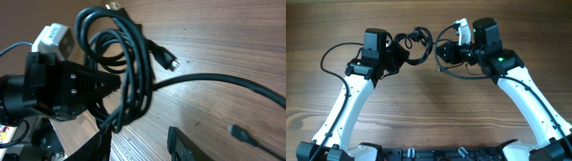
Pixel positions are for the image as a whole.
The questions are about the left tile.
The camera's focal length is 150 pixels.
the surface at 20,33 depth from viewpoint: 63 centimeters
spatial distance the surface at 71,67 to the surface at 35,114: 7 centimeters
the surface at 119,111 distance from lens: 14 centimeters
